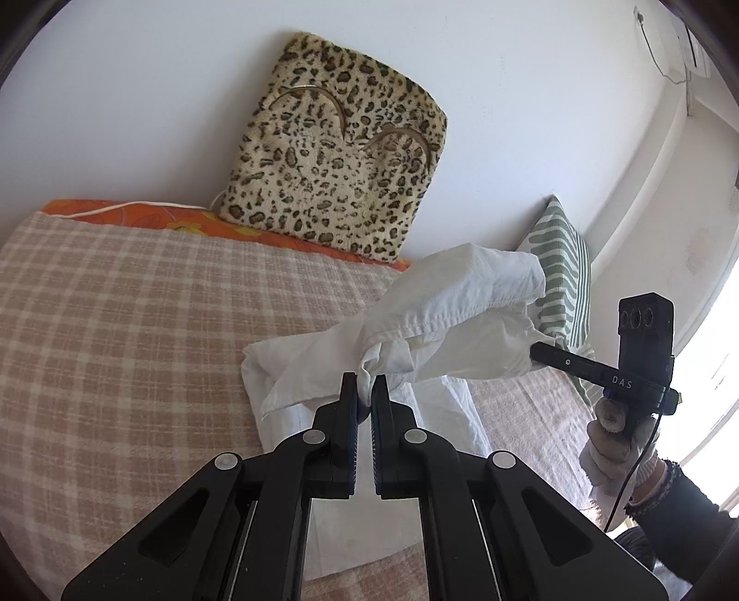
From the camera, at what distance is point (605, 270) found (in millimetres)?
1184

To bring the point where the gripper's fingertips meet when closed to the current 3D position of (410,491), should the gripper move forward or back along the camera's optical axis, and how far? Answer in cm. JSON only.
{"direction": "back", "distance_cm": 6.7}

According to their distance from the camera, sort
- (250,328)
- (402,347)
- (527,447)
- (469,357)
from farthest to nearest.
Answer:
(527,447) → (250,328) → (469,357) → (402,347)

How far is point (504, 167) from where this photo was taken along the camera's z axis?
2.128 ft

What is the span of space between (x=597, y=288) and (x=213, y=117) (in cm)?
184.0

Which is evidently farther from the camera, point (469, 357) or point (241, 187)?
point (241, 187)

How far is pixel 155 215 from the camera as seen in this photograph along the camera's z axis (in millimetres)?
334

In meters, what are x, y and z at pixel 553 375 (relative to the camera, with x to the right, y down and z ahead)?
(0.506, 0.183, 0.623)

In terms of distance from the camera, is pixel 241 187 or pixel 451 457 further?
pixel 241 187

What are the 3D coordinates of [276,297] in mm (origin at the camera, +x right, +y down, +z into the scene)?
(-108, -12, 339)

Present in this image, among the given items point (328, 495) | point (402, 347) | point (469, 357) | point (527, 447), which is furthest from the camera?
point (527, 447)

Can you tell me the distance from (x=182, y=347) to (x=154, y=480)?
12.6 centimetres

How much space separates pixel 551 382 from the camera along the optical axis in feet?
1.901

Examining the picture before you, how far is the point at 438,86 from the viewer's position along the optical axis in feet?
1.452

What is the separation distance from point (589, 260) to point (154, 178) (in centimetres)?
157.2

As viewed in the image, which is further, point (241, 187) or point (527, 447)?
point (241, 187)

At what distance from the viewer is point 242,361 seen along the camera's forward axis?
0.245 meters

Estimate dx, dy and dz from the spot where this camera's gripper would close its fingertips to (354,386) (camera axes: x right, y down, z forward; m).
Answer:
(-0.004, -0.005, -0.027)

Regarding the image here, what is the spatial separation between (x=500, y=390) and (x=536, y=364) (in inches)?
8.77

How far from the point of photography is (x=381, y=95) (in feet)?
1.296

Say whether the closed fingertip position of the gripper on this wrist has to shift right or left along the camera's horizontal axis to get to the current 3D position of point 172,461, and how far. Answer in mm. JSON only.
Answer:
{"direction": "left", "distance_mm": 140}

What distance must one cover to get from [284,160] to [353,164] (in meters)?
0.123

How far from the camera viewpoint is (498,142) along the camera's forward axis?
23.07 inches

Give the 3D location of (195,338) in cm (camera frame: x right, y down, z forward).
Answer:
(-16.3, 3.0, 23.8)

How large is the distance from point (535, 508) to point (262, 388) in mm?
224

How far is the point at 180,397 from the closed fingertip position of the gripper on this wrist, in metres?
0.167

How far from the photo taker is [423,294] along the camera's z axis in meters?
0.121
